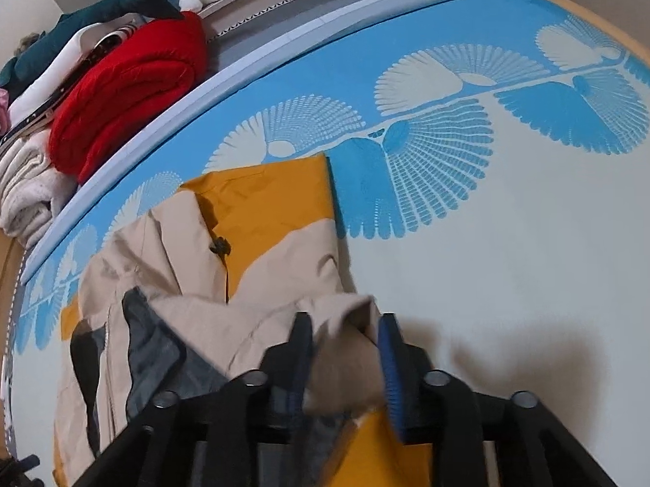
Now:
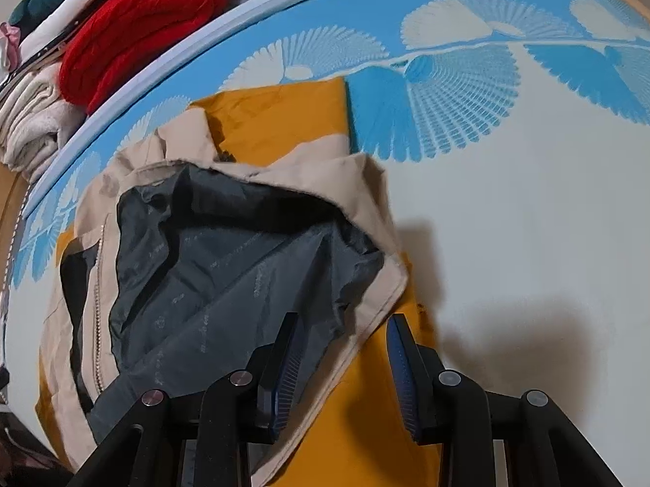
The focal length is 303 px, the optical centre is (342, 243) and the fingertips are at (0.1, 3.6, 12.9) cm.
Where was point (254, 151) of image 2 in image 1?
[247, 237]
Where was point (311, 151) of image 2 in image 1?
[302, 240]
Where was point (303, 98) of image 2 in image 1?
[288, 180]
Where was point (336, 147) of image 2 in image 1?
[324, 234]
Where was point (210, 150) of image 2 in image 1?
[205, 238]
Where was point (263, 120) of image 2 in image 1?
[253, 205]
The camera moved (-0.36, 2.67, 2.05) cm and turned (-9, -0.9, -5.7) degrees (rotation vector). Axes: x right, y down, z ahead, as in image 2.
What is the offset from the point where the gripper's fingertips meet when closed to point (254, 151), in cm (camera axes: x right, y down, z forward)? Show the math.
Same point in image 1: (247, 237)
Lens distortion: too large to triangulate
Estimated depth ≈ 28.1 cm
Right of the camera ≈ -8.8 cm
Down from the camera ≈ -9.1 cm
Offset = (right, down, depth) − fingertips = (-8.8, -9.1, 28.1) − (0.1, 3.6, 12.9) = (-8.9, -12.7, 15.2) cm
Between the fingers? no
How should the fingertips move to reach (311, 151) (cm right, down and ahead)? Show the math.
Same point in image 1: (302, 240)
Lens distortion: too large to triangulate
Estimated depth ≈ 23.5 cm
Right of the camera ≈ -2.5 cm
Down from the camera ≈ -7.4 cm
Offset = (right, down, depth) − fingertips = (-2.5, -7.4, 23.5) − (0.1, 3.6, 12.9) = (-2.6, -11.0, 10.6) cm
Between the fingers? no
